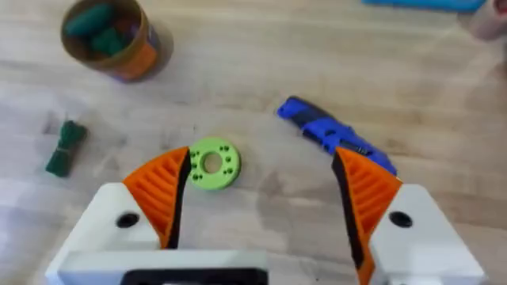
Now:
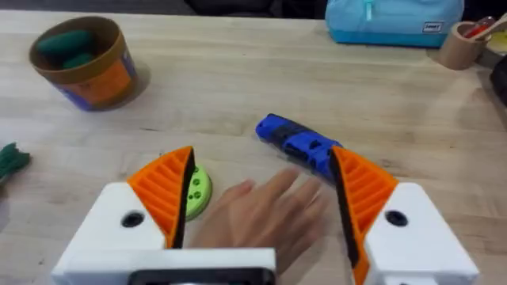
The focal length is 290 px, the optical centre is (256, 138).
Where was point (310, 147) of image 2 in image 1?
moved
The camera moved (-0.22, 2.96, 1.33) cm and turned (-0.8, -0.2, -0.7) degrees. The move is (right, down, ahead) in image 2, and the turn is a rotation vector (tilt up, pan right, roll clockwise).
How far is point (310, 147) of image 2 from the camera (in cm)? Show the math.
Same point in image 1: it moved, so can't triangulate
Depth ≈ 39.5 cm
